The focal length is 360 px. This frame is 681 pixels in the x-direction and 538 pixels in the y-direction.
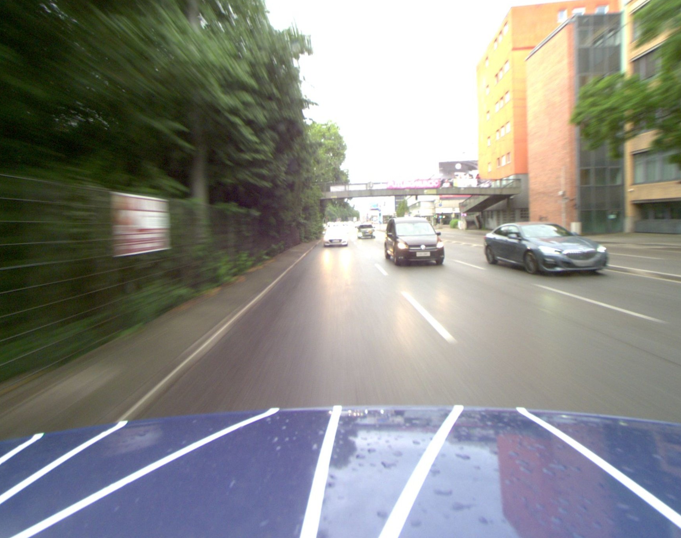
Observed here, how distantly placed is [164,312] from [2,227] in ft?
7.82

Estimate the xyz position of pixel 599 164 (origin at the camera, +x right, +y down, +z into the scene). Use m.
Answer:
(22.95, -9.29, 30.93)

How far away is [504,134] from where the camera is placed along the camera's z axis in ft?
155

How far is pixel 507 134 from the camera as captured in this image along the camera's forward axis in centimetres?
4558

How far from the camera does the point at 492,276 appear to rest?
1056cm

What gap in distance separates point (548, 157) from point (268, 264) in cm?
3311

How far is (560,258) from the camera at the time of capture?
1030 cm

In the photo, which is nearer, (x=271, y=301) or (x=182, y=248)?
(x=182, y=248)

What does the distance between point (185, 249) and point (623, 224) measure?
1471 inches

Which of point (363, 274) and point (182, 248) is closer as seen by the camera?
point (182, 248)

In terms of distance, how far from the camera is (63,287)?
211 inches

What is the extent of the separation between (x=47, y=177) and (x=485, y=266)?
12.3 meters

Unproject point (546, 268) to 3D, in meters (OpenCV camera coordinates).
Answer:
(5.88, -0.06, 10.34)

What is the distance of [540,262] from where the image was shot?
34.1ft

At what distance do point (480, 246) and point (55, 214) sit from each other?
1239 centimetres

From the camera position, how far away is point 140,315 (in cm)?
525

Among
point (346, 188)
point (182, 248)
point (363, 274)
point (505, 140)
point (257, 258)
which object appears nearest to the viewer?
point (182, 248)

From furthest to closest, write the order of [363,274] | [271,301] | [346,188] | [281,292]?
1. [346,188]
2. [363,274]
3. [281,292]
4. [271,301]

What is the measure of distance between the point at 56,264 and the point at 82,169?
4.82 ft

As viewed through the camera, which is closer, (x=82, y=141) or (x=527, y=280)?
(x=82, y=141)

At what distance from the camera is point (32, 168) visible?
14.7ft

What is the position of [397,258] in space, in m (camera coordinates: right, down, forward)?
(2.20, -0.44, 13.79)

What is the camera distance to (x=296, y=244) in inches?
963
